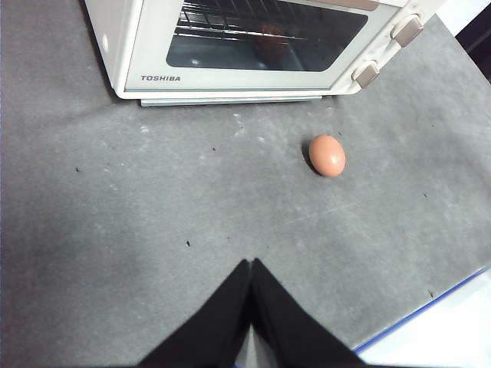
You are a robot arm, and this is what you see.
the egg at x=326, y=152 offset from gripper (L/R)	Right by 3.8 in.
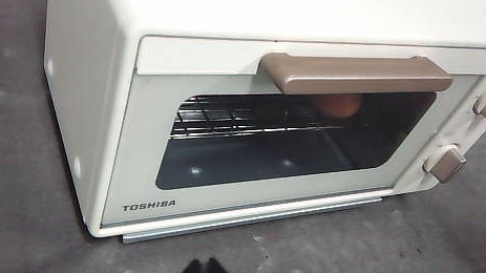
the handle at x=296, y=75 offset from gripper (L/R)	Right by 1.9 in.
